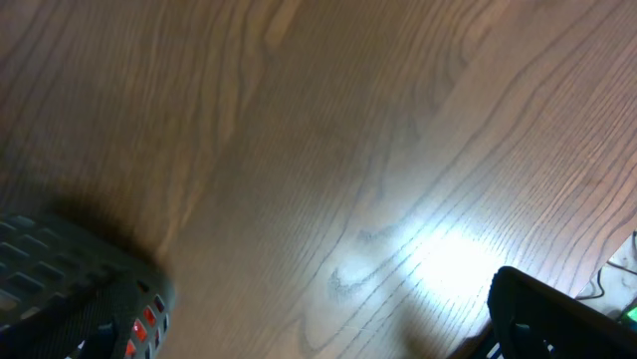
The estimated depth of pixel 326,246 from the camera is 37.9cm.
Pixel 181,106 has a depth from the camera of 34.8cm.
The camera sees pixel 243,21 at a depth of 32.7cm.
In this image, the depth of pixel 91,332 is roughly 7.3cm.
